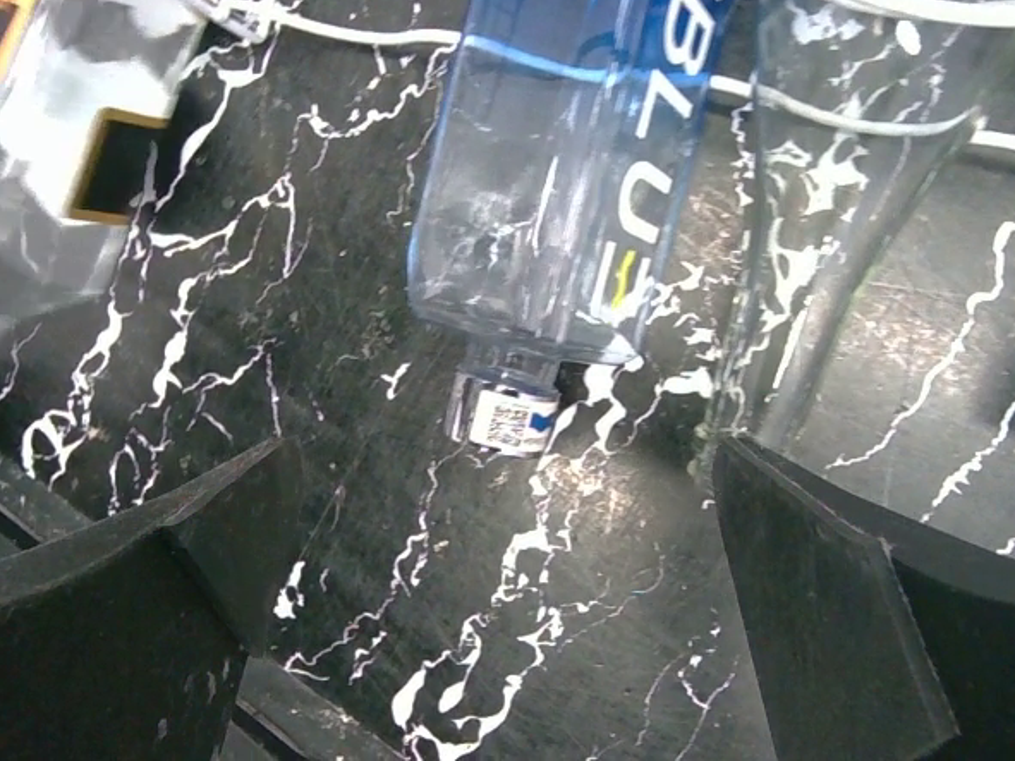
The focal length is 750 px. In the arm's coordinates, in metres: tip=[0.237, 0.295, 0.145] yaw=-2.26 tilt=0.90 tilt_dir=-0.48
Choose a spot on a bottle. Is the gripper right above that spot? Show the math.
Bottle: at (567, 133)
Spot straight below the gripper: (598, 408)
Offset right in the picture ≈ 0.004 m
Offset up in the picture ≈ 0.078 m
Picture right, in the arm's axes = (cos(yaw), sin(yaw)) = (cos(-2.26), sin(-2.26)) = (-0.636, -0.772)
Picture up, in the arm's axes = (-sin(yaw), cos(yaw)) = (0.772, -0.636)
Move = offset right · picture right + offset up · picture up = 0.004 · (-0.636, -0.772) + 0.078 · (0.772, -0.636) = (0.058, -0.053) m
New position = tip + move = (0.237, 0.295) + (0.058, -0.053) = (0.295, 0.242) m
Length of the move = √(0.058² + (-0.053)²) = 0.079 m
Lined up (within 0.02 m)? 0.079 ≥ 0.02, so no
